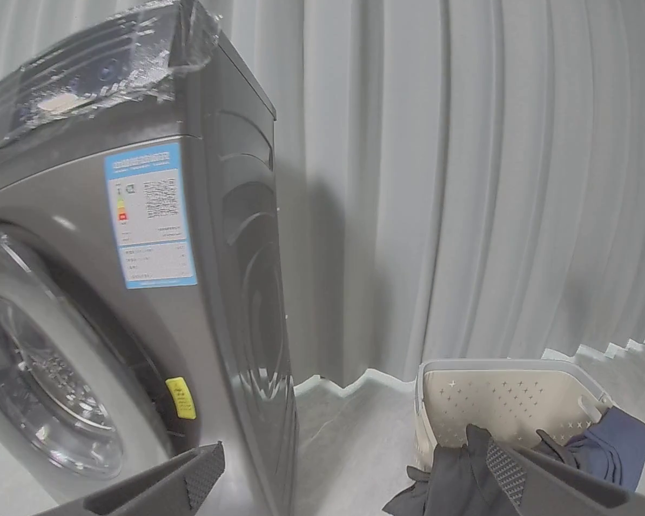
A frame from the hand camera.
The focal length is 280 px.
Query: the depth at the surface at (588,319)? A rough figure will do.
Result: roughly 85 cm
Query: Depth-wise, the surface at (470,349) or the basket at (501,398): which comes first?
Result: the basket at (501,398)
Query: Hey, which is nearer the camera, the surface at (153,324) or the surface at (457,308)?
Result: the surface at (153,324)
Query: I want to know how far the surface at (362,106) is from the camera. A rough figure will do.
Result: roughly 70 cm
Query: Using depth, how far is the basket at (501,398) from the surface at (588,319)? A rough figure will do.
Result: roughly 81 cm
Query: How far into the scene is the surface at (550,167), counting from the camera? A rough figure will do.
Result: roughly 78 cm
